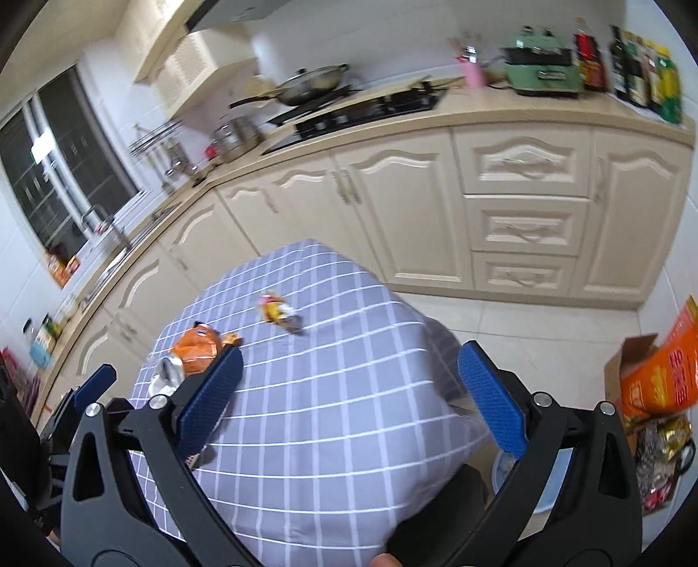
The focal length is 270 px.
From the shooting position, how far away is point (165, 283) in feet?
3.659

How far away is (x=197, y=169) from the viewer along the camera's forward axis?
167.8 centimetres

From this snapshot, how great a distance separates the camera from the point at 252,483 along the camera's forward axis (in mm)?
203

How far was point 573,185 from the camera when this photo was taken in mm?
533

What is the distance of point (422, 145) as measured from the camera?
0.698 m

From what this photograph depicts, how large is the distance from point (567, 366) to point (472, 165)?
0.795m

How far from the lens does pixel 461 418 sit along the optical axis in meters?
0.228

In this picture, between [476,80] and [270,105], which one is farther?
[270,105]

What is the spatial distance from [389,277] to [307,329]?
0.910m

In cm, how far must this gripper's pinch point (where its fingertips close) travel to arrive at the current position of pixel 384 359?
15.7

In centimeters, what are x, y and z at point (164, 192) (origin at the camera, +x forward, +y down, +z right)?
(152.3, -55.0, -132.3)

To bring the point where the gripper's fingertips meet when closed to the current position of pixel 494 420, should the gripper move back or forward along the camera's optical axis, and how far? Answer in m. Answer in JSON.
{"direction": "back", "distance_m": 0.056}

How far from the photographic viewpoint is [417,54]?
2.932ft

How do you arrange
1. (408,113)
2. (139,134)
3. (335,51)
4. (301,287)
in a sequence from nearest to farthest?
(301,287), (408,113), (335,51), (139,134)

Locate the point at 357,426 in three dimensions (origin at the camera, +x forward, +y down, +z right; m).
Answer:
(0.225, 0.150, 0.006)

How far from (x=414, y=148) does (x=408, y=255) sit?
0.460 meters

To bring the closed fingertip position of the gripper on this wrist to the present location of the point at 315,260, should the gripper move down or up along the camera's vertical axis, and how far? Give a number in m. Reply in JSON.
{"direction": "up", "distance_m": 0.052}

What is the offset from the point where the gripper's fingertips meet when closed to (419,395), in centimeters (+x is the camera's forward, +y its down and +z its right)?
(9.8, 8.2, 6.3)

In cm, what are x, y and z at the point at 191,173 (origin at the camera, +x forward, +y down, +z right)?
(164.3, -70.4, -117.1)

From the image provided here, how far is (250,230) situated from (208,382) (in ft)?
4.879

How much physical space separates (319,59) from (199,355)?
1.437m

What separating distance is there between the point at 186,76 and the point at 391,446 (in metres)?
1.890

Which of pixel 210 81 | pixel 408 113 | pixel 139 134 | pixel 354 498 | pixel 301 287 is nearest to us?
pixel 354 498

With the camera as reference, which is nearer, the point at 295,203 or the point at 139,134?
the point at 295,203

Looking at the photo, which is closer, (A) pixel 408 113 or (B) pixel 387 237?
(A) pixel 408 113

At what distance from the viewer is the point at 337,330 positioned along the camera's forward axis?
1.063ft

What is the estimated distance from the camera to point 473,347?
0.327 ft
